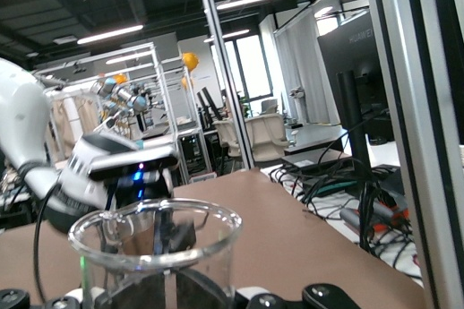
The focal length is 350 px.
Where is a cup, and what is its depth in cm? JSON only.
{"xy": [158, 289], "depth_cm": 9.2}
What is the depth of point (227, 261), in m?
0.10
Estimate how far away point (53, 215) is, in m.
0.45
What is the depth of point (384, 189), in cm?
77.0
